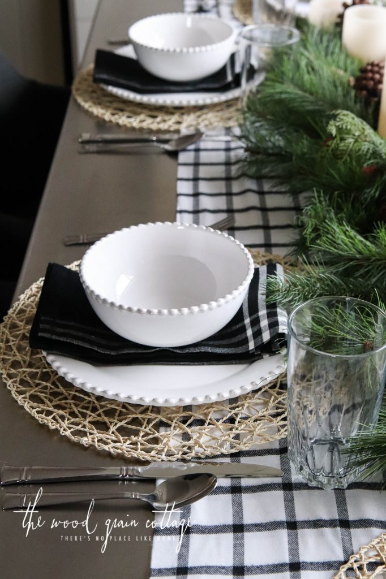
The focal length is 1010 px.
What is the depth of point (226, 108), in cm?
170.3
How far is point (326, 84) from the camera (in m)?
1.478
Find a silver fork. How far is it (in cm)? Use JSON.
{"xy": [97, 237], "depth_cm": 134.3}
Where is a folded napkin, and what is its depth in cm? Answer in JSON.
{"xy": [110, 348], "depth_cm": 109.7}
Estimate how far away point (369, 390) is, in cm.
95.8
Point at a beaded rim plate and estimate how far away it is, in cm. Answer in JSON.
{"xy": [169, 380], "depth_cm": 107.9}
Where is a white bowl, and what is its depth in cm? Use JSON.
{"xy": [166, 281], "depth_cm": 120.6}
